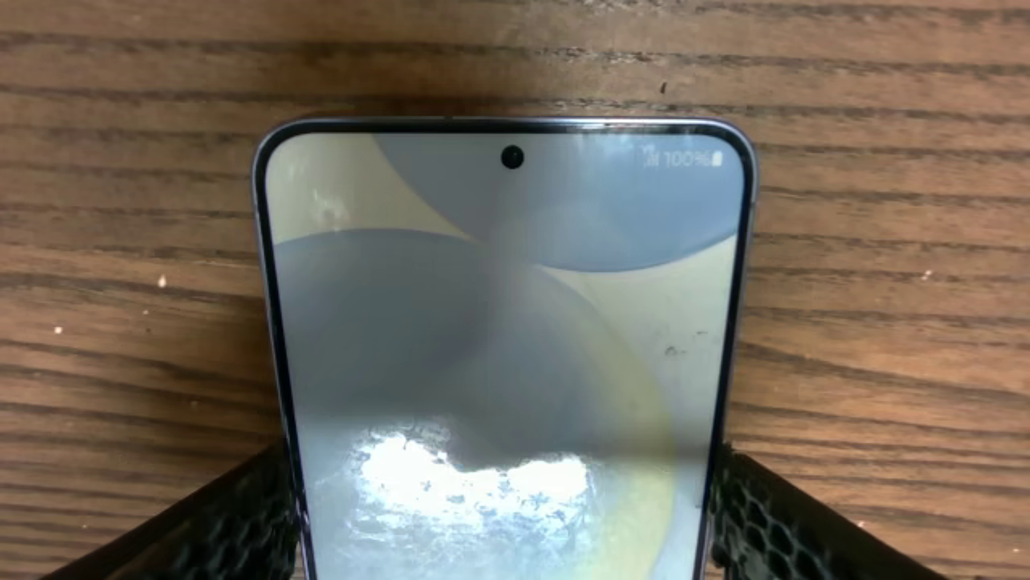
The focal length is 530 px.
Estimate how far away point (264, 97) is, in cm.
7.9
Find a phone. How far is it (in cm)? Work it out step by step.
Position in the image: (507, 306)
Edges: (272, 348), (733, 348)
Apparent size = 733 - 272 = 461 px
Real size ≈ 8.0 cm
Depth = focal length × real size / apparent size = 530 × 8.0 / 461 = 9.2 cm
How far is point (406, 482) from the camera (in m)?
0.10
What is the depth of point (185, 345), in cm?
8.9
